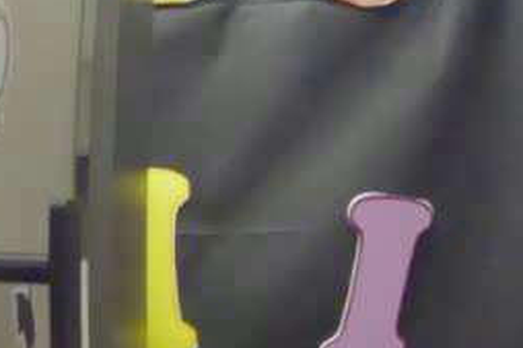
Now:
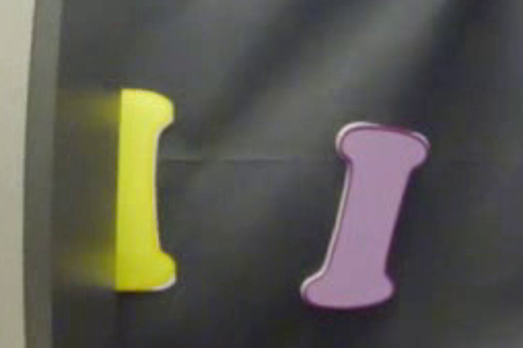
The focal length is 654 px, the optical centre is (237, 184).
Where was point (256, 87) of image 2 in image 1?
[268, 162]
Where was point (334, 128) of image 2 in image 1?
[344, 199]
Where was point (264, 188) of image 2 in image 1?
[279, 258]
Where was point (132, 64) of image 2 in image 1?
[151, 144]
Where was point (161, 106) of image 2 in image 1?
[178, 183]
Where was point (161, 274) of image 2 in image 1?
[185, 343]
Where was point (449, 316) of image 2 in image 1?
out of view
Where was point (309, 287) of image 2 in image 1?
out of view
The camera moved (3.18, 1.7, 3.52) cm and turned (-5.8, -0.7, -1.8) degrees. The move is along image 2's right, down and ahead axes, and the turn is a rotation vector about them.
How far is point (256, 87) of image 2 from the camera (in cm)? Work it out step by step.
In image 1: (268, 162)
Lens distortion: too large to triangulate
Depth ≈ 86.5 cm
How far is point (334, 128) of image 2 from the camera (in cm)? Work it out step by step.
In image 1: (344, 199)
Lens distortion: too large to triangulate
Depth ≈ 86.8 cm
